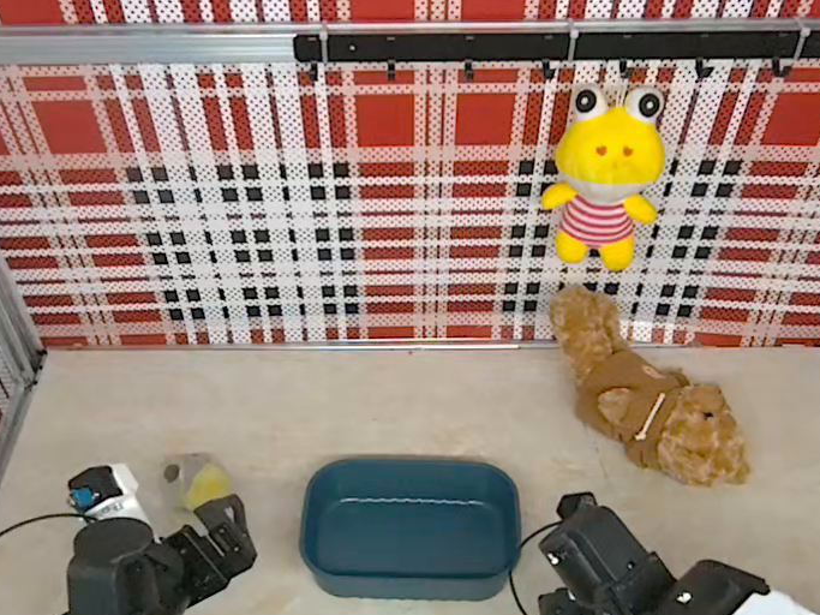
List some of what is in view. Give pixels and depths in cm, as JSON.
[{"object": "brown teddy bear plush", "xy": [674, 427], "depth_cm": 103.7}, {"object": "teal plastic storage box", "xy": [389, 530], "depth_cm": 105.8}]
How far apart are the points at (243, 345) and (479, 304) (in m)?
0.35
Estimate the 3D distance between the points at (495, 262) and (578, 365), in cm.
20.0
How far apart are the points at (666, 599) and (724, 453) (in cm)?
44.7
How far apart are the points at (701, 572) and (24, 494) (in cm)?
84.5
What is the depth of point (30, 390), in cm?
124.8
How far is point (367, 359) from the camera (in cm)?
127.2
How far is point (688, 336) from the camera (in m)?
1.27
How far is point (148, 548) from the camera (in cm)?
63.7
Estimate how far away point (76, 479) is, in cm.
73.2
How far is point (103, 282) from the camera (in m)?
1.21
